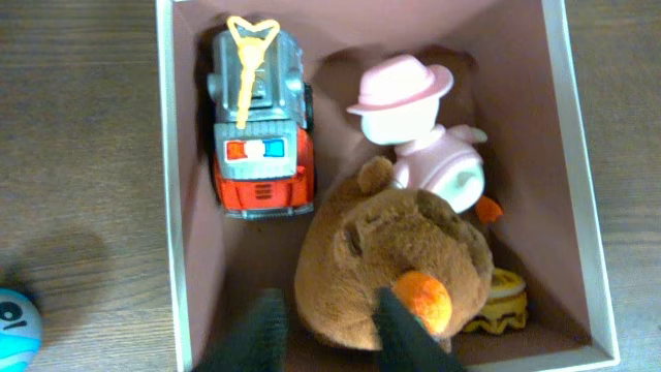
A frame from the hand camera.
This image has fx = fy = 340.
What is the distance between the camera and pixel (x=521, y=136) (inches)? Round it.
8 inches

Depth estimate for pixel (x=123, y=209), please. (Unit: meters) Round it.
0.23 meters

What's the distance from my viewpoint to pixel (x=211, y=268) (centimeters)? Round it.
18 centimeters

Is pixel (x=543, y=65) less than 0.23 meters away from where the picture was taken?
yes

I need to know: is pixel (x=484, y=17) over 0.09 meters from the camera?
yes

